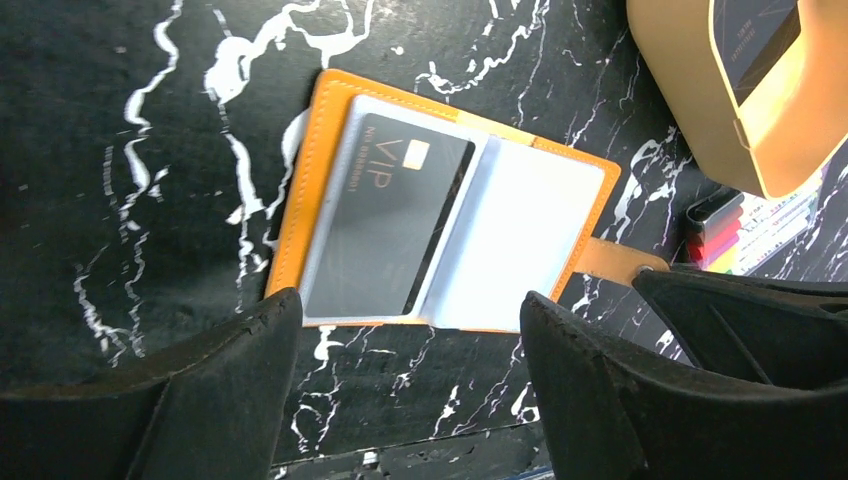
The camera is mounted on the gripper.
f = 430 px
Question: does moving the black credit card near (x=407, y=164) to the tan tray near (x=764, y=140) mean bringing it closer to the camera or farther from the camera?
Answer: farther

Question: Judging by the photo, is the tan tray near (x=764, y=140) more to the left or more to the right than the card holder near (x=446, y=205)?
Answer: right

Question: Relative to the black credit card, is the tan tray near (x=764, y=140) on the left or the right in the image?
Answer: right

